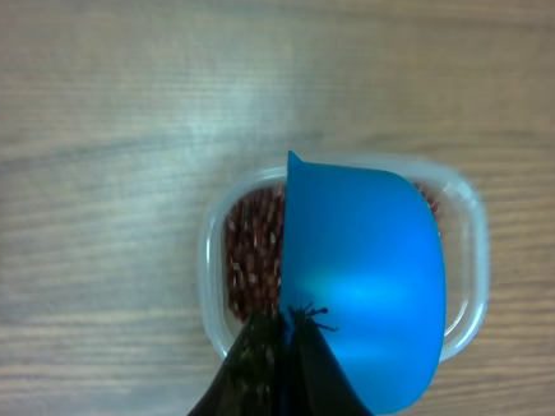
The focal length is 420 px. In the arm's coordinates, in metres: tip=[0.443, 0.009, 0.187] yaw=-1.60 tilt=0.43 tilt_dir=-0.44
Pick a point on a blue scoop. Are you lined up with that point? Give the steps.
Blue scoop: at (364, 268)
Going straight down, the gripper lands at: (246, 237)
Error right in the image ≈ 0.022 m
Error up in the image ≈ 0.013 m, after correcting for the viewing angle (in raw pixels, the point is below the landing spot)
Image right, in the arm's axes = (cos(yaw), sin(yaw)) = (cos(-1.60), sin(-1.60)) = (-0.029, -1.000)
Image up, in the arm's axes = (-sin(yaw), cos(yaw)) = (1.000, -0.029)
Move = error right × image right + error up × image up = 0.022 × (-0.029, -1.000) + 0.013 × (1.000, -0.029) = (0.012, -0.022) m
Goal = tip + move = (0.443, 0.009) + (0.012, -0.022) = (0.455, -0.013) m
Distance to move = √(0.012² + (-0.022)²) = 0.025 m
Lined up (within 0.02 m)? 0.025 ≥ 0.02, so no
